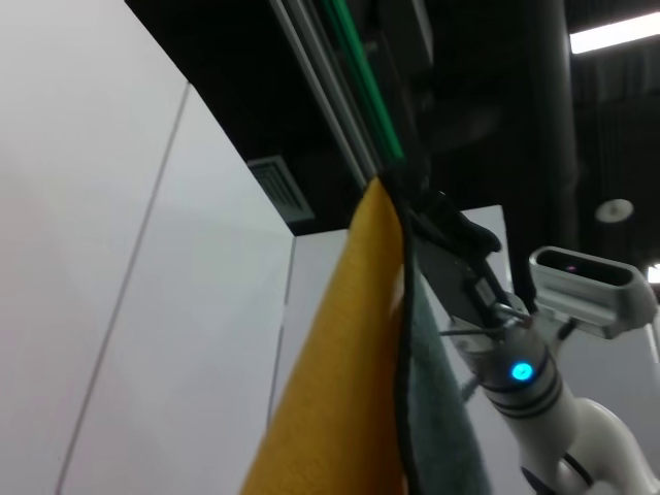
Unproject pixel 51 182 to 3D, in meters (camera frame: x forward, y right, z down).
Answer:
(0.661, -0.284, -0.072)

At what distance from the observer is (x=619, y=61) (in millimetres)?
3343

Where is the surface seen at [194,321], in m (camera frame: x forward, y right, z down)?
(0.869, -0.178, 0.098)

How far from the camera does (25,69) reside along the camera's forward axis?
2.166 feet

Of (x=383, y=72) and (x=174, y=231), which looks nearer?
(x=174, y=231)

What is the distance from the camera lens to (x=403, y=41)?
2.905 metres

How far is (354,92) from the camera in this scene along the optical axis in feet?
9.526

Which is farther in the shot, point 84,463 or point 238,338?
point 238,338

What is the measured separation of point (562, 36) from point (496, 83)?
57.2 centimetres

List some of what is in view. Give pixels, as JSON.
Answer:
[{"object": "towel", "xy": [443, 432]}]

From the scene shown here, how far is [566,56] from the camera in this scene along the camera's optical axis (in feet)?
9.976

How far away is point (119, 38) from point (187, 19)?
2.096 metres

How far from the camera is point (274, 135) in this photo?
10.659 feet

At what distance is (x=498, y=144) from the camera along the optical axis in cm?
383.8

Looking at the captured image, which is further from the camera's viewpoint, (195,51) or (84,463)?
(195,51)

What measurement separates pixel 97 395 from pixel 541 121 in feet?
10.431

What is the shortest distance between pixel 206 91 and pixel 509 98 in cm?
165.7

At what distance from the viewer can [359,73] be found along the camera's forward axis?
9.149 feet
